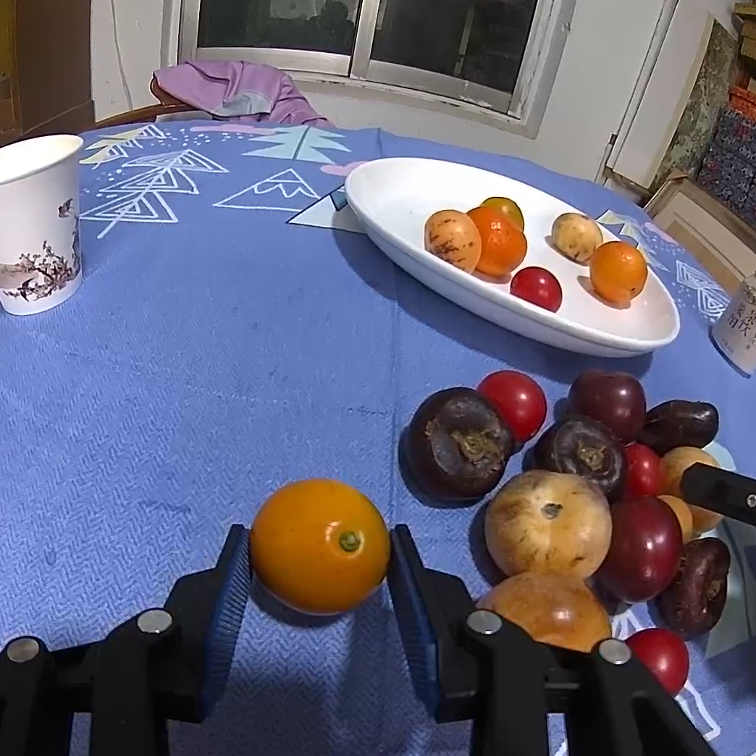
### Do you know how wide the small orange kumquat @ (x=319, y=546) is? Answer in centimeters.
about 3.6 cm

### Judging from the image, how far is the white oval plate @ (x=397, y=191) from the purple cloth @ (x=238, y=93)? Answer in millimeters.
about 802 mm

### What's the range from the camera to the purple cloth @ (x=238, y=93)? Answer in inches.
about 31.6 in

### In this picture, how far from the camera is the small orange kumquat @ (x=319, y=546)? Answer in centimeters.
about 10.2 cm

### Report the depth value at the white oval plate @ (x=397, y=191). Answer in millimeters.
about 310 mm

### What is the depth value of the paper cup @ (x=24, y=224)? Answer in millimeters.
about 160 mm

